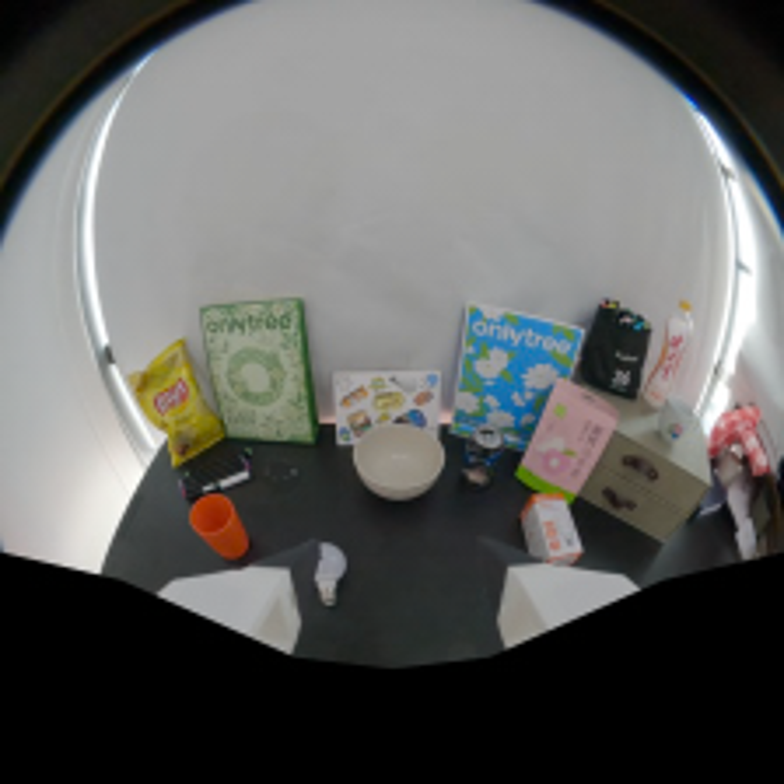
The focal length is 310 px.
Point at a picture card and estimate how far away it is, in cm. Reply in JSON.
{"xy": [386, 404], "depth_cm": 60.0}
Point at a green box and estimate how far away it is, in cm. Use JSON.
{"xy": [260, 369], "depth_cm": 52.8}
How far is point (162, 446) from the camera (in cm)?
56.7
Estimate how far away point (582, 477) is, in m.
0.45
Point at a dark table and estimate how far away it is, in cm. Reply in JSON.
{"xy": [439, 544], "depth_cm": 42.9}
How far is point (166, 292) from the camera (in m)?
0.45
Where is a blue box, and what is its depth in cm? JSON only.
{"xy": [512, 372], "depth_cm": 51.8}
